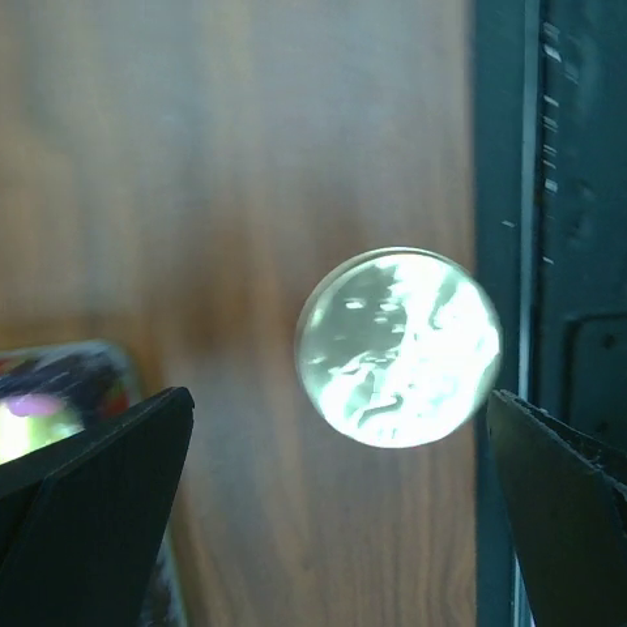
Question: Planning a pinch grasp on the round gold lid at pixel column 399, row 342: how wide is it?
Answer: To grasp the round gold lid at pixel column 399, row 342, the gripper must open about 8.2 cm.

